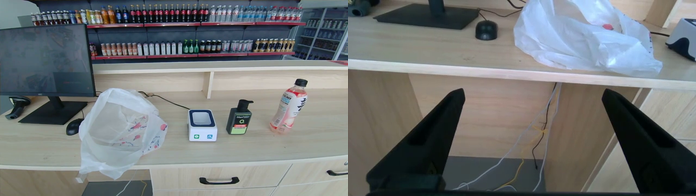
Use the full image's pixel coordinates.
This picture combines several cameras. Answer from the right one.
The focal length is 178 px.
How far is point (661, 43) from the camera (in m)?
0.465
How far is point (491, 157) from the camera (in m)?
1.163
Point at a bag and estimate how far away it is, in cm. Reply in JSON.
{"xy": [586, 35], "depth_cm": 24.3}
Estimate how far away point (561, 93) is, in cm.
78.2
